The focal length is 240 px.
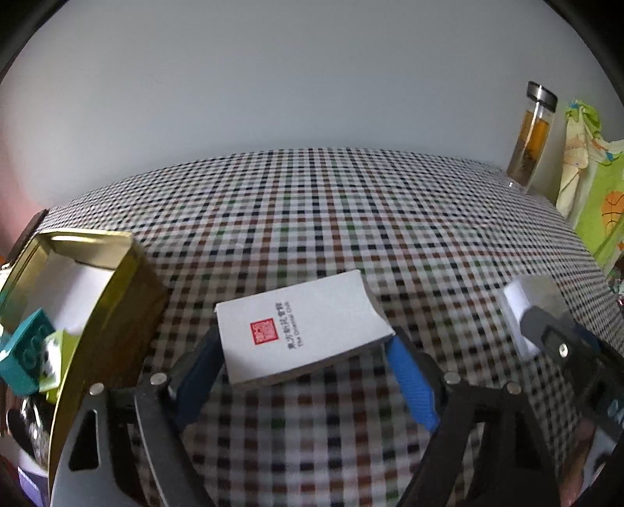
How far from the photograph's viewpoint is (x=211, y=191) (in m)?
0.239

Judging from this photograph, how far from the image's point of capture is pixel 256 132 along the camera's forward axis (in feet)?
0.977

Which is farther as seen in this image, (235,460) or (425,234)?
(425,234)

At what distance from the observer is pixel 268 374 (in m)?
0.088

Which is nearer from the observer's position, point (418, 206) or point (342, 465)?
point (342, 465)

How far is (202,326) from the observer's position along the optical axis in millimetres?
135

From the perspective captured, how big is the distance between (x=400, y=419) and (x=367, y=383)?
0.028m

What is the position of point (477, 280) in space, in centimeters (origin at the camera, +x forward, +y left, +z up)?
(15.7, -14.0, -1.2)

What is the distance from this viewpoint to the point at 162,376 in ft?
0.219

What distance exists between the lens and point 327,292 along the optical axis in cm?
11.1

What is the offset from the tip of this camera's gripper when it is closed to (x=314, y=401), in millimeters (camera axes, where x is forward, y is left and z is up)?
(-23, -5, -34)

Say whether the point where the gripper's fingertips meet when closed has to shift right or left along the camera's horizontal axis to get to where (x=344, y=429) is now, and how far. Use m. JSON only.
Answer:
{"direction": "right", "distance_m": 0.020}

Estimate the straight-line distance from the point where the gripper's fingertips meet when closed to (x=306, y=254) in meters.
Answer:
0.062

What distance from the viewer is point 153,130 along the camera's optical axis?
0.265 metres

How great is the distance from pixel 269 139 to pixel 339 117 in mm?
107

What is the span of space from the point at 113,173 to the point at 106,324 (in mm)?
372

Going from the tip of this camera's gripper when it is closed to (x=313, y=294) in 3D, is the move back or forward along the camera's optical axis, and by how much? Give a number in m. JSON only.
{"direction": "back", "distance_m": 0.020}

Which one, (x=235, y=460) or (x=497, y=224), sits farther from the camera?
(x=497, y=224)

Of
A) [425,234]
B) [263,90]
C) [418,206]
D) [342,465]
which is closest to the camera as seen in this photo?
[342,465]

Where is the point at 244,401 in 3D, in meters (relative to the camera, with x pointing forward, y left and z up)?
(0.106, 0.031, -0.070)

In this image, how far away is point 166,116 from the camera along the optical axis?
0.834 feet

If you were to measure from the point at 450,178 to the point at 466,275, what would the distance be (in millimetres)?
191

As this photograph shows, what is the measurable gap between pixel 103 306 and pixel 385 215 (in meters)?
0.223

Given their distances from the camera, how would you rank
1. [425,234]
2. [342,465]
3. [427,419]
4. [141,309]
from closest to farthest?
[427,419] → [342,465] → [141,309] → [425,234]

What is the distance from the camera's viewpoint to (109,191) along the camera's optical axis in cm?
27.0

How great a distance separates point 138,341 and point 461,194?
1.159ft

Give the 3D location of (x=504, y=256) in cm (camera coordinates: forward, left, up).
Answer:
(17.6, -19.8, 1.0)
